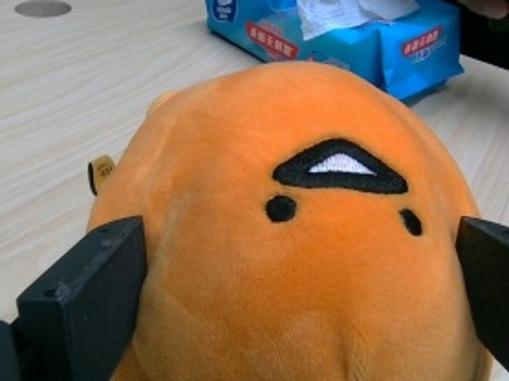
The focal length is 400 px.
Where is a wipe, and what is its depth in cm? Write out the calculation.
Pixel: (332, 11)
Opposite edges: (299, 16), (405, 16)
Apparent size = 405 - 299 = 106 px
Physical size ≈ 7.7 cm
Distance from the camera = focal length * physical size / apparent size = 400 * 7.7 / 106 = 29.1 cm
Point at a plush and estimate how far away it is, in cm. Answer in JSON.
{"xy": [288, 180], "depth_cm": 8.1}
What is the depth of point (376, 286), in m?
0.07
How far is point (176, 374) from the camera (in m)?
0.08
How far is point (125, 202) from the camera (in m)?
0.10
